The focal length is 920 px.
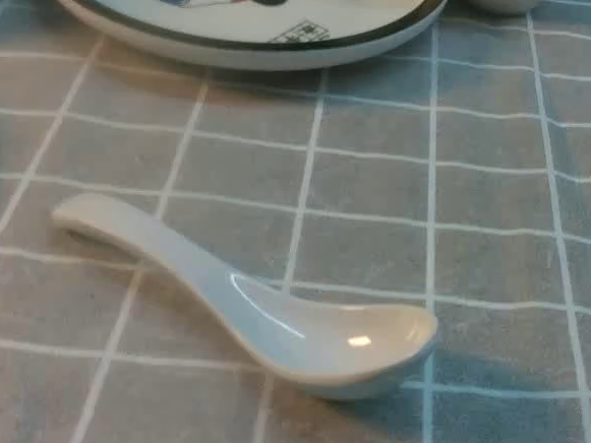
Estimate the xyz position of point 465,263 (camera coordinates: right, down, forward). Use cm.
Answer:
(6.0, 1.5, 32.6)

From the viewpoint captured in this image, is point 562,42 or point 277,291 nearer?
point 277,291

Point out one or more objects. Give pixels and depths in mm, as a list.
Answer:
- spoon (258, 307): 300 mm

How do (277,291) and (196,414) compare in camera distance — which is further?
(277,291)

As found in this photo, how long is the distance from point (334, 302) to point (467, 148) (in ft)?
0.354

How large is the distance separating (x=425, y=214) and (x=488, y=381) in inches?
3.25

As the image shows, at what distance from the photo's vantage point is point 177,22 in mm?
432

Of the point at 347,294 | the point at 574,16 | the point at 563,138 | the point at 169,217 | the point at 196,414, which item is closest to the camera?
the point at 196,414

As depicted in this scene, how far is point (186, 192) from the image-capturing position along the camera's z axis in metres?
0.351

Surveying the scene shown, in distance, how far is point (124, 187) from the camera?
0.352 metres

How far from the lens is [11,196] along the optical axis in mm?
345

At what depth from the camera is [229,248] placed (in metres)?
0.329

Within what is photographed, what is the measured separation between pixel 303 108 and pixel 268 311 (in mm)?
123

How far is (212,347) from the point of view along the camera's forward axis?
11.54 inches

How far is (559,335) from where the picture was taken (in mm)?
300

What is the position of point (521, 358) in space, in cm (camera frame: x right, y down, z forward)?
(7.3, 4.4, 29.2)

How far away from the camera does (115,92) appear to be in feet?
1.306

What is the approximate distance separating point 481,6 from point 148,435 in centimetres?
29.6
